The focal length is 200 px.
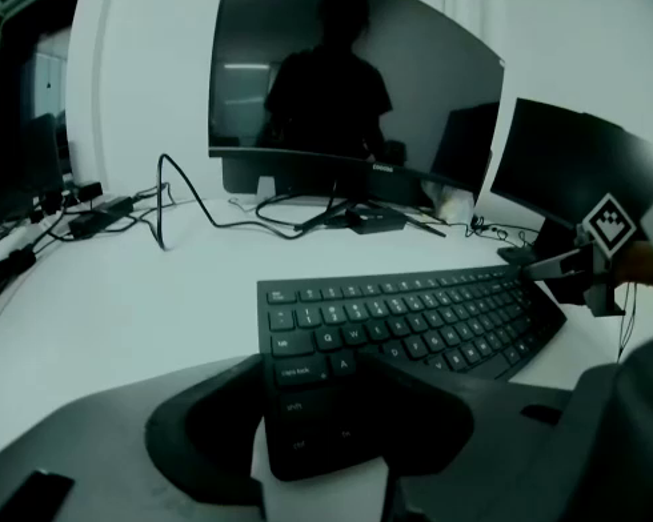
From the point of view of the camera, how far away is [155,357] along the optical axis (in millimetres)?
105

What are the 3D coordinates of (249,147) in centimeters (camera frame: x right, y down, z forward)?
(-12.0, -18.4, 28.1)

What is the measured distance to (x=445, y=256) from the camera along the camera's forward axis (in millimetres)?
337

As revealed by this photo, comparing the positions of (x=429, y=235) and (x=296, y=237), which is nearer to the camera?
(x=296, y=237)

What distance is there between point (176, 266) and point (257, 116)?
0.826 feet

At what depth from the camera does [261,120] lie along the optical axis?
0.265 m

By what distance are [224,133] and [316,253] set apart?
0.238 metres

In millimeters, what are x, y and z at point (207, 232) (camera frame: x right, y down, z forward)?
(-180, -44, 271)

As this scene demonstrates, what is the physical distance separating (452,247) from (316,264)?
0.305 metres

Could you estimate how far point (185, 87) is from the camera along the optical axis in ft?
1.045

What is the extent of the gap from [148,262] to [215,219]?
0.487 ft

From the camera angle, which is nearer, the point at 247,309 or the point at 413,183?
the point at 247,309

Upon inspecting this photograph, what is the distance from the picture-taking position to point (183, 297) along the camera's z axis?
0.159 meters

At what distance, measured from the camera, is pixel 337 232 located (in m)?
0.338

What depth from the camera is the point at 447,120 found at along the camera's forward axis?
13.35 inches

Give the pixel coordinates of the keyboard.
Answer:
(409,316)

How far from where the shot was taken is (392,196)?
20.55 inches

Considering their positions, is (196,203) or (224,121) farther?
(196,203)
